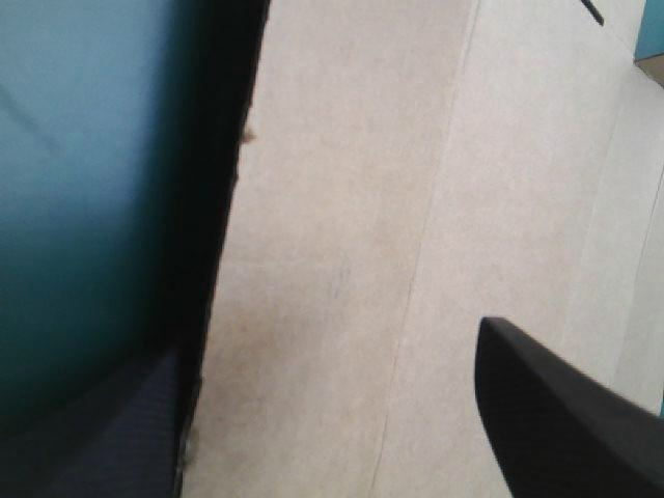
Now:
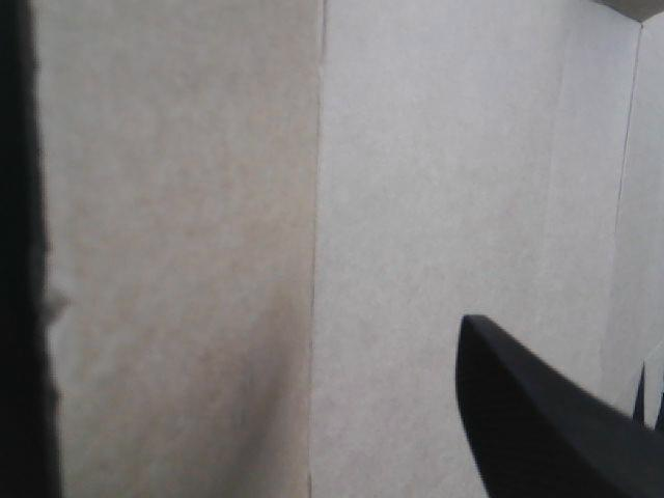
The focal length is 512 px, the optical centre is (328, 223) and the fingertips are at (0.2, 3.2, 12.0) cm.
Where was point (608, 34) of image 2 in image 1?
[654, 106]
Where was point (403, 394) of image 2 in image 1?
[457, 368]
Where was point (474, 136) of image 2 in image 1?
[543, 165]
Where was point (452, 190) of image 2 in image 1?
[522, 204]
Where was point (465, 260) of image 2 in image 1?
[519, 269]
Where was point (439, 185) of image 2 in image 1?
[512, 198]
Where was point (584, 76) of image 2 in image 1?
[629, 137]
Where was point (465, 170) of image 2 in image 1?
[531, 192]
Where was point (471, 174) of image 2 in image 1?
[535, 196]
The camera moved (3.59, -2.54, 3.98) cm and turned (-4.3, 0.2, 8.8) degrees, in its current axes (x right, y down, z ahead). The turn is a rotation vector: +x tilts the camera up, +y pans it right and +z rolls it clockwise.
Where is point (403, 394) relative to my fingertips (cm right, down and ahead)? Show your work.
Same point in image 1: (457, 368)
Lens distortion: small
Without the rotation = (457, 368) rotated by (4.3, -0.2, -8.8) degrees = (470, 307)
Parallax in y = 307 - 394 = -87 px
Pixels from centre = 307 - 223 = 84 px
Depth = (focal length · move down - pixels from centre · move ahead) / parallax = (512 · (-2.54) - 84 · 3.98) / (-87) = (-1300.48 - 334.32) / (-87) = -1634.8 / (-87) = 18.8 cm
Right of the camera = (x - centre x) · depth / focal length = (403 - 328) · 18.8 / 512 = 2.8 cm
Down from the camera = (y - centre y) · depth / focal length = (394 - 223) · 18.8 / 512 = 6.3 cm
From the fingertips = (right, down, depth) - fingertips = (2.8, 6.3, 18.8) - (0.2, 3.2, 12.0) = (2.6, 3.1, 6.8) cm
If I closed now, would that point be between the fingertips? no
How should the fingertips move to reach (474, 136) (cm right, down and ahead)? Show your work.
Same point in image 1: (543, 165)
Lens distortion: small
Without the rotation = (543, 165) rotated by (4.3, -0.2, -8.8) degrees = (529, 93)
Parallax in x = 529 - 474 = 55 px
Pixels from centre = 529 - 328 = 201 px
Depth = (focal length · move right - pixels from centre · move ahead) / parallax = (512 · 3.59 - 201 · 3.98) / 55 = (1838.08 - 799.98) / 55 = 1038.1 / 55 = 18.9 cm
Right of the camera = (x - centre x) · depth / focal length = (474 - 328) · 18.9 / 512 = 5.4 cm
Down from the camera = (y - centre y) · depth / focal length = (136 - 223) · 18.9 / 512 = -3.2 cm
From the fingertips = (right, down, depth) - fingertips = (5.4, -3.2, 18.9) - (0.2, 3.2, 12.0) = (5.2, -6.4, 6.9) cm
If I closed now, would that point be between the fingertips? no
